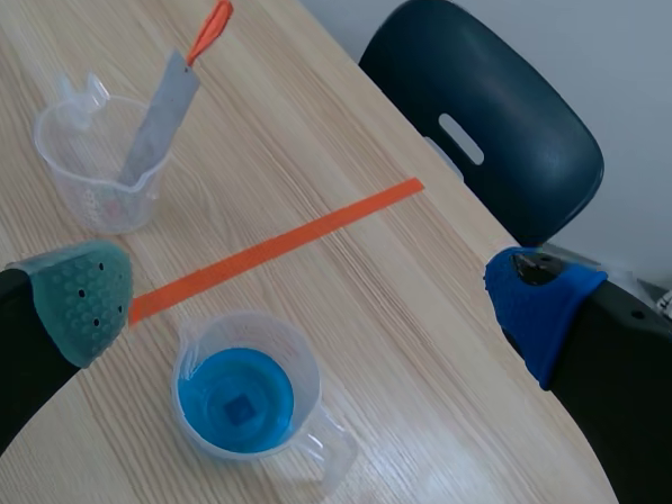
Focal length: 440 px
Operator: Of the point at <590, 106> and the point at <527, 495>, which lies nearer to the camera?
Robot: The nearer to the camera, of the point at <590, 106> and the point at <527, 495>, is the point at <527, 495>.
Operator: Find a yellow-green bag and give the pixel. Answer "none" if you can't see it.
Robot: none
